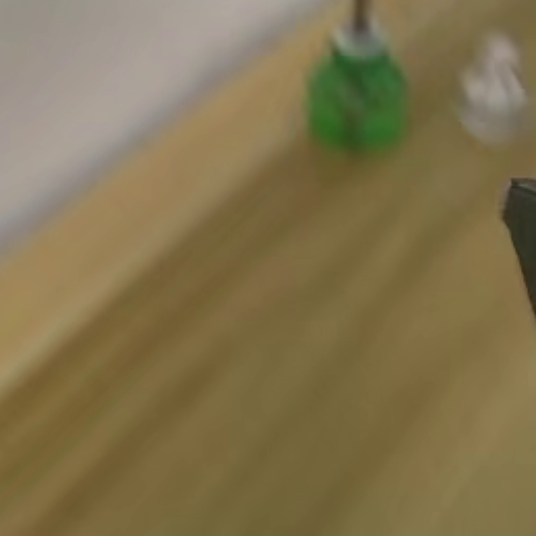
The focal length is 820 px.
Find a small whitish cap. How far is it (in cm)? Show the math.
Pixel: (493, 87)
Endpoints: (462, 87), (524, 87)
Apparent size = 524 - 462 = 62 px
Actual size ≈ 2.6 cm
Depth = focal length × actual size / apparent size = 820 × 2.6 / 62 = 34.4 cm
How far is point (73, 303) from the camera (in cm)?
31.7
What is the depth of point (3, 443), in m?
0.28
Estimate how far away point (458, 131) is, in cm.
36.4
